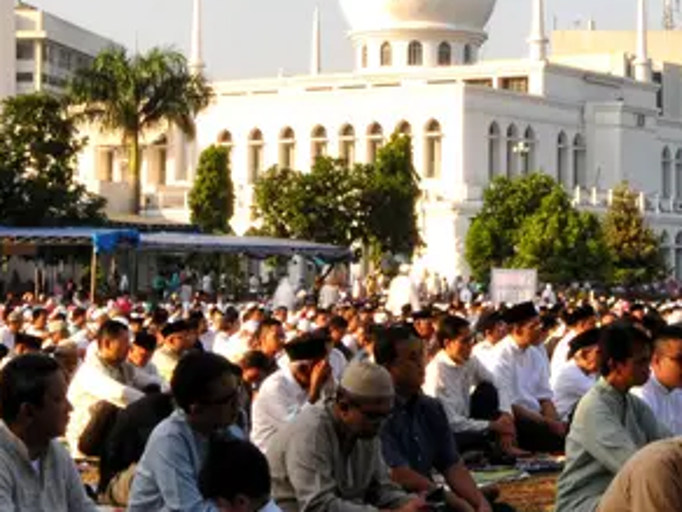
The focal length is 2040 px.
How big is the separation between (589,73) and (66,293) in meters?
33.6

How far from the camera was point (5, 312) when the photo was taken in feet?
90.9

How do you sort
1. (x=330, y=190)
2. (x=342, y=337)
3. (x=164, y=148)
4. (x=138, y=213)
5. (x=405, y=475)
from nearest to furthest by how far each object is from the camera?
(x=405, y=475) < (x=342, y=337) < (x=330, y=190) < (x=138, y=213) < (x=164, y=148)

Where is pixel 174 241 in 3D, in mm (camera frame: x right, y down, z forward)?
(-2988, -251, 36487)

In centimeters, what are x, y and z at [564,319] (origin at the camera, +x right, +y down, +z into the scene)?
(235, 66, 2161)

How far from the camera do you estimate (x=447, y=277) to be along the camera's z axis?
5765cm

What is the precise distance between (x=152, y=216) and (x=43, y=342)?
155 ft

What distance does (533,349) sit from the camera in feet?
50.8

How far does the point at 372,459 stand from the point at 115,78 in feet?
142

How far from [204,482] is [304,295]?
1221 inches

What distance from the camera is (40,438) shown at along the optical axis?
743 cm

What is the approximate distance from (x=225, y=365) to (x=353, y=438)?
952mm

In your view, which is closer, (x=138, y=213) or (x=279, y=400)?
(x=279, y=400)

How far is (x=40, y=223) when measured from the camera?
43945 mm

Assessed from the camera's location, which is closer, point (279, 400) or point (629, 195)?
point (279, 400)

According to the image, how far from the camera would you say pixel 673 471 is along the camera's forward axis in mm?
6654

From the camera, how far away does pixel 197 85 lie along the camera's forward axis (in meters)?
53.1

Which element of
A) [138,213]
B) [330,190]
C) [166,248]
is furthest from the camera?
[138,213]

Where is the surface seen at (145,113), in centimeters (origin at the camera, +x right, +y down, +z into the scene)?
(-498, -364, 5209)

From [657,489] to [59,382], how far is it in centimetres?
217

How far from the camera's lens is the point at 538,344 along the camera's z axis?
52.3 feet

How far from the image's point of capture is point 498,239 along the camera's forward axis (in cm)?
5215

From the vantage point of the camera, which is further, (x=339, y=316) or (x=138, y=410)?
(x=339, y=316)
